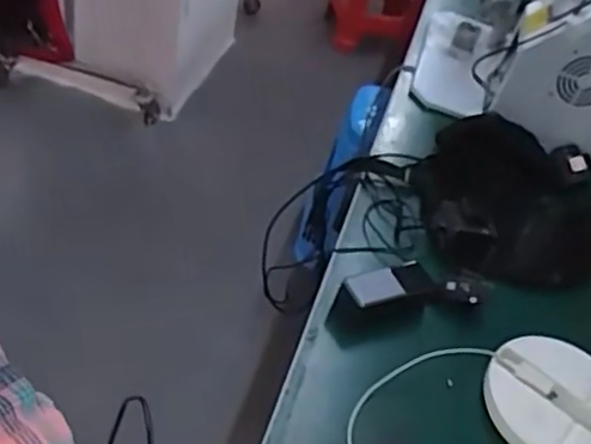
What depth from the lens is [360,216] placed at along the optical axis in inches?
43.65

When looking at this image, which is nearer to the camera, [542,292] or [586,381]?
[586,381]

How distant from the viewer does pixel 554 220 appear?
1164mm

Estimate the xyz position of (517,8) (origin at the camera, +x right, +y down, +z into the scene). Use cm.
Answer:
(45.1, -42.6, 150.0)

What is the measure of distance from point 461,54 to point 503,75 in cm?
18.3

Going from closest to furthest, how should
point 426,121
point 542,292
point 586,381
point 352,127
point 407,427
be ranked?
point 407,427
point 586,381
point 542,292
point 426,121
point 352,127

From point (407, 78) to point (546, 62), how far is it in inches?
11.63

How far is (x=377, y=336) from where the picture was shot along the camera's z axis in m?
0.945

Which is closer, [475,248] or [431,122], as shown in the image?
[475,248]

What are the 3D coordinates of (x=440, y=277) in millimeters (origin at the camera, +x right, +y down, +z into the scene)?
(212, 82, 1025)

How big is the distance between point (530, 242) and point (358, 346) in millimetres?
360

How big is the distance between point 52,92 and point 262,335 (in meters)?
1.307

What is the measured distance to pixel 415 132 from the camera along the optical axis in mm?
1370

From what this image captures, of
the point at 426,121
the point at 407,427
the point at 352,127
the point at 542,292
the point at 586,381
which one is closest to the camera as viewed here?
the point at 407,427

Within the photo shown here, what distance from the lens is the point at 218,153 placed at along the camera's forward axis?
2.528 meters

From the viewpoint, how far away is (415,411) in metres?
0.839

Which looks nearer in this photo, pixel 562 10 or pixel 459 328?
pixel 459 328

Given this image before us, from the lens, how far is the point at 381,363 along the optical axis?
2.949 ft

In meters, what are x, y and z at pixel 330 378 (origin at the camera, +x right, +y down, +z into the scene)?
(0.045, 0.198, 0.866)

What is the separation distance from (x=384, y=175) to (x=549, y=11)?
42.1 centimetres

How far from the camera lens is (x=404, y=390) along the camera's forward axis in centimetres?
85.9

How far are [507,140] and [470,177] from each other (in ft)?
0.338

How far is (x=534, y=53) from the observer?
1.268 m
